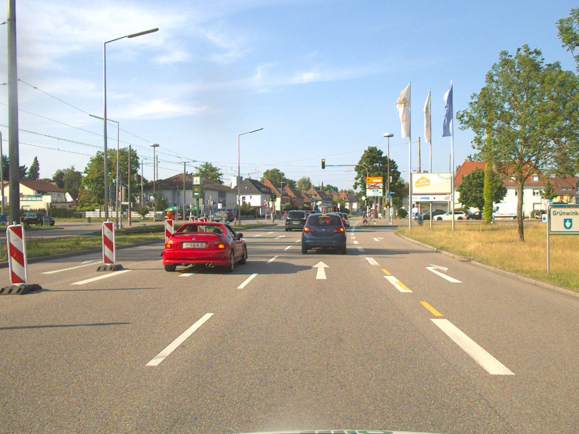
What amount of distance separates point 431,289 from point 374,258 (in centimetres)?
760

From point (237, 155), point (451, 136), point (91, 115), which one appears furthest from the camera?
point (237, 155)

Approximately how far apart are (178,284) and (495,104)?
72.4 ft

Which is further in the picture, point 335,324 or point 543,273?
point 543,273

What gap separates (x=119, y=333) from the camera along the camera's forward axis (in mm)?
7293

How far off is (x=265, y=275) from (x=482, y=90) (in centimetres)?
1954

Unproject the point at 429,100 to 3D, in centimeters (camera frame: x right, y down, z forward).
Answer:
(1144, -914, 4734)

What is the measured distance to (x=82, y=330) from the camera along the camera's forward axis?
739 cm

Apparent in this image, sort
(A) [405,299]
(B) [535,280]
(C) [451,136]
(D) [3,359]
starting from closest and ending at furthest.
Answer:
(D) [3,359] → (A) [405,299] → (B) [535,280] → (C) [451,136]

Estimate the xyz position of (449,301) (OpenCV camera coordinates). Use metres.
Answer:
(2.83, 1.41, 10.20)

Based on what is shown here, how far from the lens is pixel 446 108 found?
44.3 meters

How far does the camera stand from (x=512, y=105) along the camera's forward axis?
27.9 m

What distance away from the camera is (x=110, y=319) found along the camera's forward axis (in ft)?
26.9

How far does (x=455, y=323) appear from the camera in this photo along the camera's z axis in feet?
26.8

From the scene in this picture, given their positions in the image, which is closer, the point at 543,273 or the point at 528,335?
the point at 528,335

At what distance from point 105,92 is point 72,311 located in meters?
18.7

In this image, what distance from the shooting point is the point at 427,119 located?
4740 centimetres

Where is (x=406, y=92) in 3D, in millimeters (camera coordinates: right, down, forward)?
(9117, -9230, 44920)

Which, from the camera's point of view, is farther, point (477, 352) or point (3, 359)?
point (477, 352)

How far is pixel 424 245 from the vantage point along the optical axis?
28.2 meters

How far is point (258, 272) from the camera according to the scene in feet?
48.1

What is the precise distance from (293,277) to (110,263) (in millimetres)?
4916

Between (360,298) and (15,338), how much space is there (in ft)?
18.5
